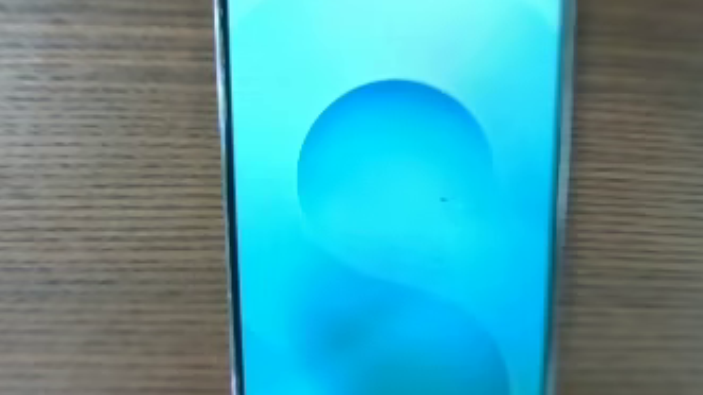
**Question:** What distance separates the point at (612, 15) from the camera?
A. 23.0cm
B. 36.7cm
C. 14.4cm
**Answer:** C

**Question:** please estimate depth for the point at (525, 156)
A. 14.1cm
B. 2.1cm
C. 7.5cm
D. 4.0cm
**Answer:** A

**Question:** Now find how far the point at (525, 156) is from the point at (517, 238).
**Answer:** 1.8cm

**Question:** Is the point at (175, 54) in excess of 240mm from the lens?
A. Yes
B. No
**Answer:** B

